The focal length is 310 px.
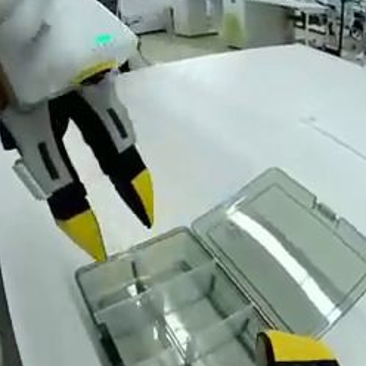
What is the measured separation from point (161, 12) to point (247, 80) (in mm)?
4332

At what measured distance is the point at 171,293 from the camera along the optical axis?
26.0cm

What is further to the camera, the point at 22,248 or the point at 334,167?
the point at 334,167

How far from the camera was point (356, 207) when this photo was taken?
39.3cm

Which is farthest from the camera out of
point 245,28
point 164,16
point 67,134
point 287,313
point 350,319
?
point 164,16

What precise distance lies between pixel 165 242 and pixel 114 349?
117 mm

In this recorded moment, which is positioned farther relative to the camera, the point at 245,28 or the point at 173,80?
the point at 245,28

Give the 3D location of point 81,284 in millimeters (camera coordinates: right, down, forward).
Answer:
(-88, 91, 257)

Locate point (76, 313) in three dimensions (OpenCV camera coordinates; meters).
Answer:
(-0.100, 0.128, 0.271)

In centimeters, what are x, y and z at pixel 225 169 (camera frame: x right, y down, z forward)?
(6.3, -2.1, 46.2)

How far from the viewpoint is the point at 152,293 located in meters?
0.243

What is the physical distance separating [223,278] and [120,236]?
0.145m

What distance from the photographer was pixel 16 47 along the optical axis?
12.5 cm

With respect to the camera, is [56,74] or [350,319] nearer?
[56,74]

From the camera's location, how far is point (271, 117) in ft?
1.972

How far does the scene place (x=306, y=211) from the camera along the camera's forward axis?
295 mm

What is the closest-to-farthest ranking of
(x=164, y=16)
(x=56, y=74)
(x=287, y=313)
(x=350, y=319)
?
1. (x=56, y=74)
2. (x=287, y=313)
3. (x=350, y=319)
4. (x=164, y=16)

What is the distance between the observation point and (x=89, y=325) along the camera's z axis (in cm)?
26.2

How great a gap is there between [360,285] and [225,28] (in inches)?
168.99

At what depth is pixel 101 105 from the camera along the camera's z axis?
220 mm

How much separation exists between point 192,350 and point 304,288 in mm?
108

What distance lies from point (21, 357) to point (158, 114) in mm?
502

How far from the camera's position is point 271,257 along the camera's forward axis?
27.6 cm
